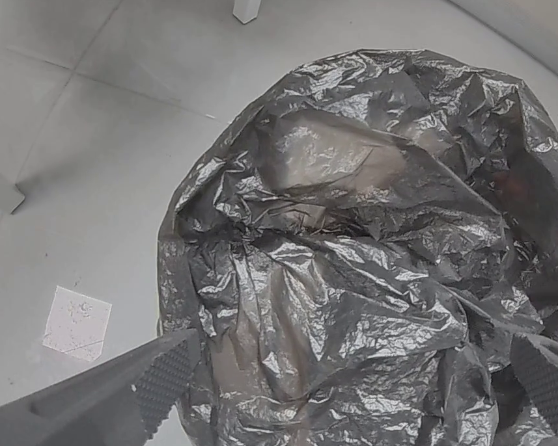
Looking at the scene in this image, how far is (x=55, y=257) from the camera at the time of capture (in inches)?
12.95

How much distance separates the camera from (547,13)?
43.6cm

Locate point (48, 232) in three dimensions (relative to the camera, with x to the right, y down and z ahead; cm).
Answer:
(-24.5, 1.6, 33.2)

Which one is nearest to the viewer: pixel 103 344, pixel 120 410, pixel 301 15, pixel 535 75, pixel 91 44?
pixel 120 410

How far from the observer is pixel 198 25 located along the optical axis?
41.5 cm

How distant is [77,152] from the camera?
354mm

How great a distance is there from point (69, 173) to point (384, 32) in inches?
19.97

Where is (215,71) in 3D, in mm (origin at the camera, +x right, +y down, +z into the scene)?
(-87, -192, 409)

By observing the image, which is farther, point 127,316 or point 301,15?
point 301,15

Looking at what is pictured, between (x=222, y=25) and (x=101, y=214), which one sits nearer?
(x=101, y=214)

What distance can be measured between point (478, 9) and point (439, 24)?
137mm

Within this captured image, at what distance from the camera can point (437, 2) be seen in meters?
0.55

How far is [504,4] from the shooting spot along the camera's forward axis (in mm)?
501

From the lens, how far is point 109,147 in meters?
0.36

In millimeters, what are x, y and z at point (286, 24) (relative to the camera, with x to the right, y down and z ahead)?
(2, -292, 448)

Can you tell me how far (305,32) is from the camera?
0.45 metres

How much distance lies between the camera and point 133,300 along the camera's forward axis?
1.114 feet

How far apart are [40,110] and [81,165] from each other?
9.1cm

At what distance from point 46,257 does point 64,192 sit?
70 millimetres

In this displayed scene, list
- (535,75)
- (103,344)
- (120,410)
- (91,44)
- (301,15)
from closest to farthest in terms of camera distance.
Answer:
(120,410) → (103,344) → (91,44) → (301,15) → (535,75)

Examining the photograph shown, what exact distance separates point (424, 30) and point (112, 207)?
58.1 cm

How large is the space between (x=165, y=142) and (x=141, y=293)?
0.17m

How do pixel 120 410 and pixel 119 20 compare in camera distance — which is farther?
pixel 119 20
